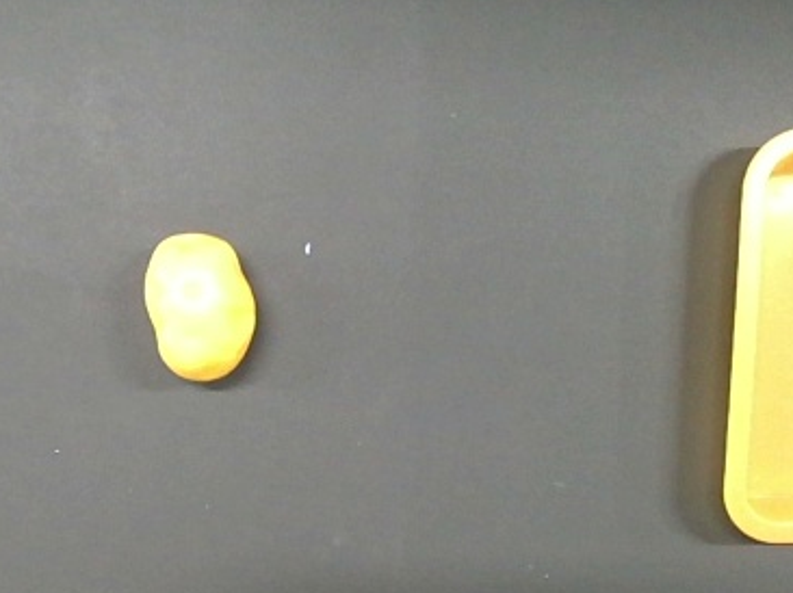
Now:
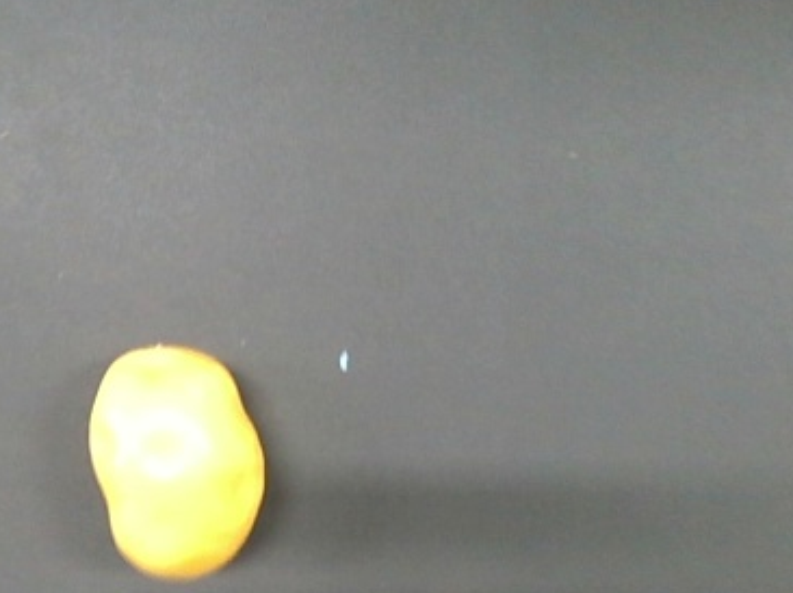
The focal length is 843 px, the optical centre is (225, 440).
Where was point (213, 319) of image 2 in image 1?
[223, 221]
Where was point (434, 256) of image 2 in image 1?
[366, 180]
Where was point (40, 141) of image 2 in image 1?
[112, 106]
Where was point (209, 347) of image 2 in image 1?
[221, 236]
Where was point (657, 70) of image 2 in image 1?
[506, 60]
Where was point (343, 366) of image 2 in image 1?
[307, 252]
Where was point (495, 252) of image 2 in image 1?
[405, 177]
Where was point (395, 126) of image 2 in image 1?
[340, 96]
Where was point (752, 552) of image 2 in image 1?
[580, 377]
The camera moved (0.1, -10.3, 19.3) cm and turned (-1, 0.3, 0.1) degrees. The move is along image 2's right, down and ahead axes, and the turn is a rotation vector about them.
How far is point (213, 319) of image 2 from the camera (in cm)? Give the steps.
In image 1: (223, 221)
Lens distortion: small
Without the rotation = (223, 221) rotated by (1, -0.3, -0.1) degrees = (218, 205)
Shift in y = 205 − 319 = -114 px
Pixels from centre = 205 − 440 = -235 px
Depth = (focal length × move down − pixels from centre × move ahead) ÷ shift = (843 × (-10.3) − (-235) × 19.3) ÷ (-114) = (-8682.9 − (-4535.5)) ÷ (-114) = -4147.4 ÷ (-114) = 36.4 cm
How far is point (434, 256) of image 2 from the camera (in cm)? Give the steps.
In image 1: (366, 180)
Lens distortion: small
Without the rotation = (366, 180) rotated by (1, -0.3, -0.1) degrees = (362, 164)
Shift in y = 164 − 256 = -92 px
Pixels from centre = 164 − 440 = -276 px
Depth = (focal length × move down − pixels from centre × move ahead) ÷ shift = (843 × (-10.3) − (-276) × 19.3) ÷ (-92) = (-8682.9 − (-5326.8)) ÷ (-92) = -3356.1 ÷ (-92) = 36.5 cm
